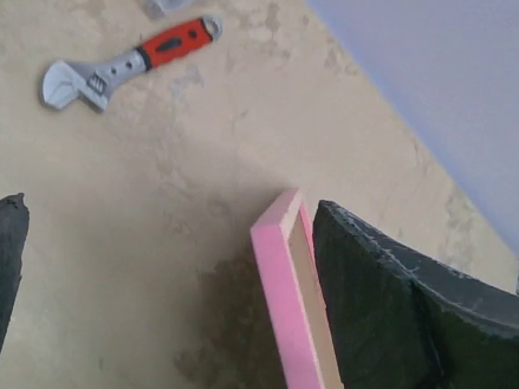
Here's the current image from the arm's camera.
<question>side-to-side offset of the adjustable wrench at (73, 78) from fingertips</question>
<answer>left by 0.112 m</answer>
<question>From the fingertips, how far forward (along the gripper axis) is the adjustable wrench at (73, 78)?</question>
<answer>approx. 0.285 m</answer>
